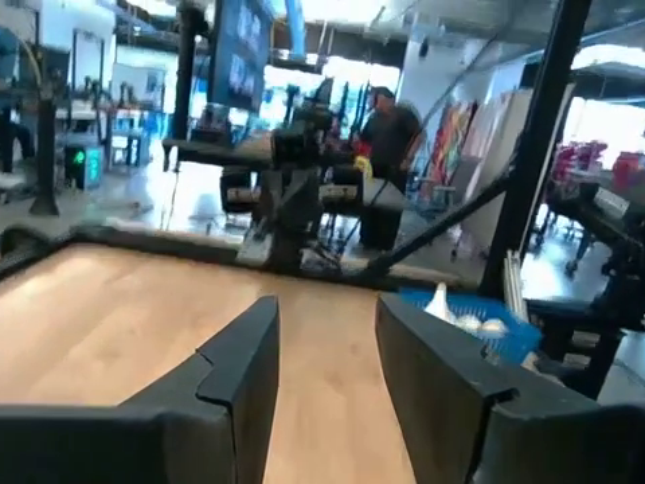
the point at (606, 93) distance to camera ... 4.624 metres
the point at (28, 451) camera depth ... 0.034 metres
nearer of the point at (433, 378) and the point at (20, 39) ... The point at (433, 378)
Euclidean the point at (294, 303)–the point at (606, 93) ... 5.177 metres
farther one between the point at (69, 281) and the point at (32, 139) ... The point at (32, 139)
the point at (294, 303) camera distance ... 0.641 metres
